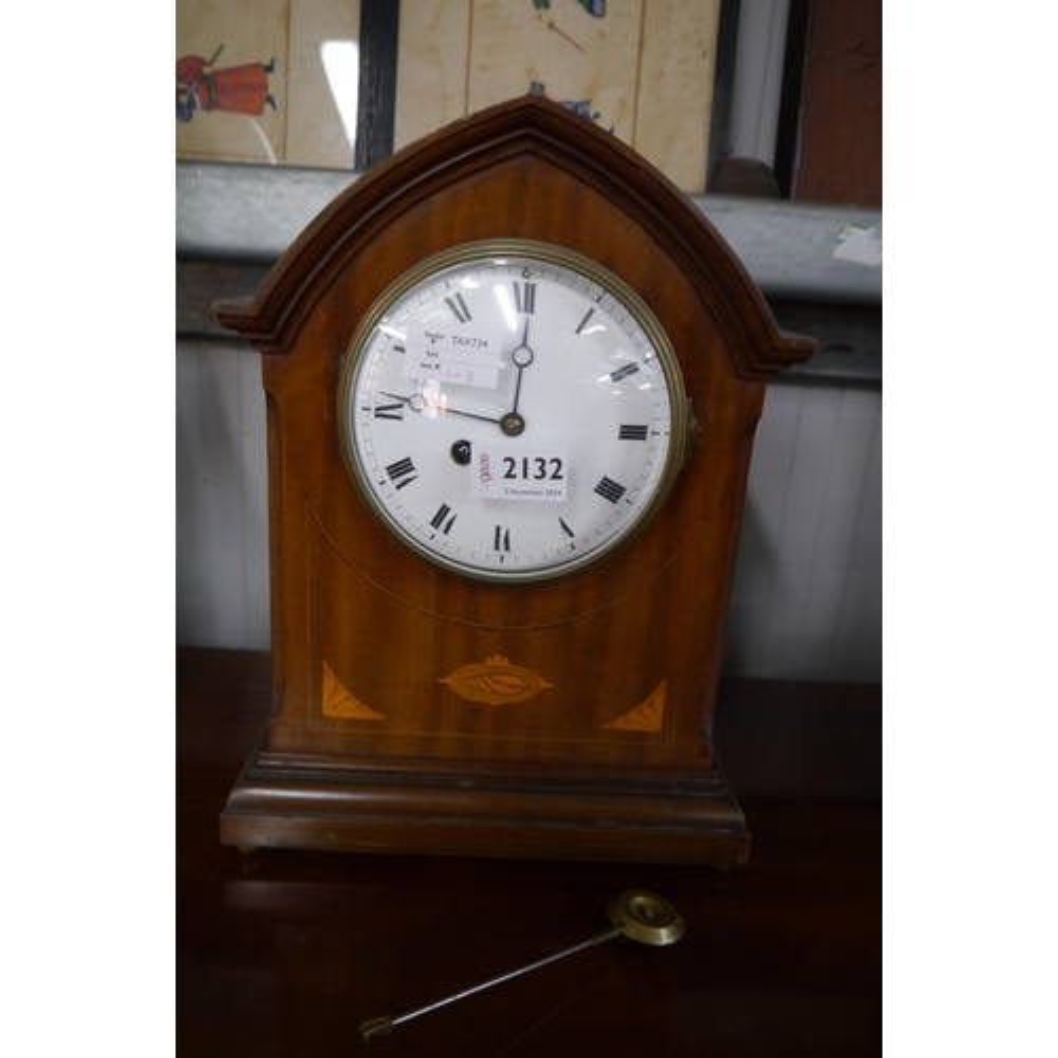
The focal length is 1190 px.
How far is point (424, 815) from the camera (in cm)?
51.6
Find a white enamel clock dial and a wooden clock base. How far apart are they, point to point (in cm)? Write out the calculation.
White enamel clock dial: pixel (513, 411), depth ≈ 48.5 cm
Wooden clock base: pixel (483, 811), depth ≈ 51.6 cm
Offset in the image plane ≈ 17.0 cm
Depth offset = 51.6 − 48.5 = 3.1 cm
Distance = √(offset in the image plane² + depth offset²) = √(17.0² + 3.1²) = 17.3 cm
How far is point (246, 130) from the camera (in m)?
0.652
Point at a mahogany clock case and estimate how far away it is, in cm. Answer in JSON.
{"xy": [481, 654], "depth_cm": 51.4}
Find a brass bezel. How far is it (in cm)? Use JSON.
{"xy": [591, 274], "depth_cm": 47.6}
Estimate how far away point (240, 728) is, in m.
0.610
